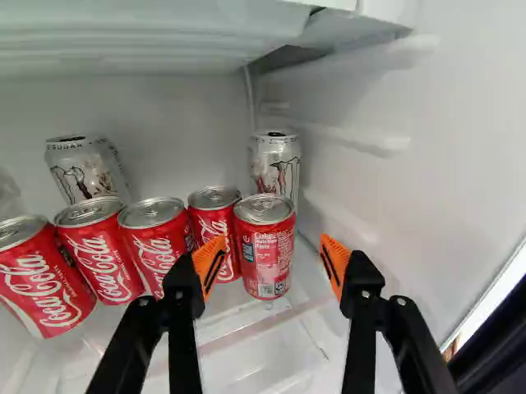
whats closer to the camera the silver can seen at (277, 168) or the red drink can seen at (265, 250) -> red drink can
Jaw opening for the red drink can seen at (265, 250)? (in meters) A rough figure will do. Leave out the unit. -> 0.05
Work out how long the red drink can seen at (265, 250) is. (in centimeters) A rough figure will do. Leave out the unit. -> 11
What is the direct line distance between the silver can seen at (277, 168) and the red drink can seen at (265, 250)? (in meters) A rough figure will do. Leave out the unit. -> 0.09
